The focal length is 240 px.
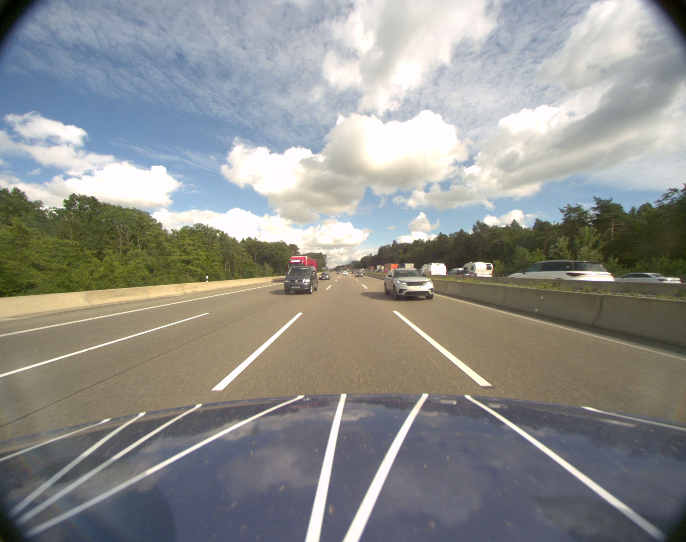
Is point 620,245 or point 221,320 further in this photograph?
point 620,245

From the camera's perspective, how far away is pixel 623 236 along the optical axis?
45757mm

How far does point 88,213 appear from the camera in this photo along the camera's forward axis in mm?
60363

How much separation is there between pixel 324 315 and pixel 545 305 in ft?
24.1

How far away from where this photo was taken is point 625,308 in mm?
5395

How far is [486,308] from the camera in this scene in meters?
9.76

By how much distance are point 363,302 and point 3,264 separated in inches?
1445

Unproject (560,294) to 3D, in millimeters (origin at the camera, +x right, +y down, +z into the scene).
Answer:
(6687, 646, 7465)

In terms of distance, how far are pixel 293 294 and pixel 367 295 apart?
18.6ft

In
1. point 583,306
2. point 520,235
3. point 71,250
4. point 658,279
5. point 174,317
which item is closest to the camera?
point 583,306

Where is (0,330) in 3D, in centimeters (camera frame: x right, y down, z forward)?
(-1119, 187, 785)

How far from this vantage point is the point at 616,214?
4702 centimetres

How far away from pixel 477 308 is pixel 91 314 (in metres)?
16.9

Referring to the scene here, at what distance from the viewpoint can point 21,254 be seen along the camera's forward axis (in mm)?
28365

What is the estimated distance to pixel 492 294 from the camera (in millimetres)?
10342

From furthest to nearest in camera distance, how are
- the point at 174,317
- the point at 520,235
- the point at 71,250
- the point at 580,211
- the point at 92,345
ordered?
1. the point at 520,235
2. the point at 580,211
3. the point at 71,250
4. the point at 174,317
5. the point at 92,345

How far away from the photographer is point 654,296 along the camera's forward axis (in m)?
5.81

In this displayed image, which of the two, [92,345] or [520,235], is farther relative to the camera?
[520,235]

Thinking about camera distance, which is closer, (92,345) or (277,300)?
(92,345)

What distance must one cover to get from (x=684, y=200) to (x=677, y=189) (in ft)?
7.78

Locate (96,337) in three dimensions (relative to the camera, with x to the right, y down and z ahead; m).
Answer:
(-6.94, 1.78, 6.75)

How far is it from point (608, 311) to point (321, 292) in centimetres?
1569

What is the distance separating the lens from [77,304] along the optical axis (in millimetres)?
11642
